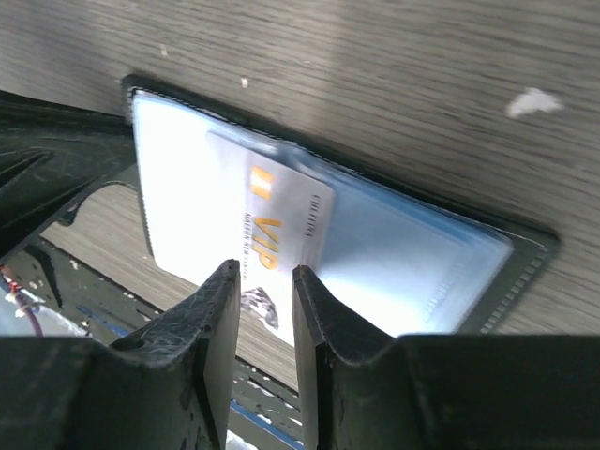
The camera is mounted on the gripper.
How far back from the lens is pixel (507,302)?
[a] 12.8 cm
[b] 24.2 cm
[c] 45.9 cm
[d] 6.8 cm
a
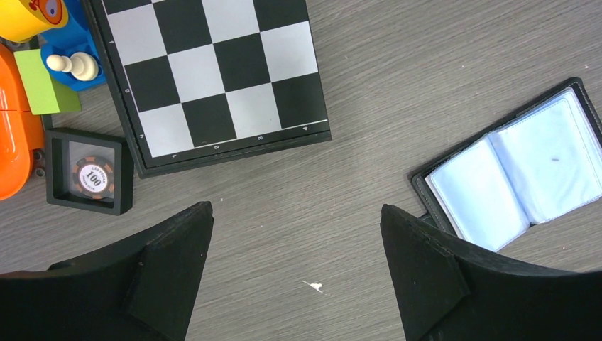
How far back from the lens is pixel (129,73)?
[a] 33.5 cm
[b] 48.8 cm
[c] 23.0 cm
c
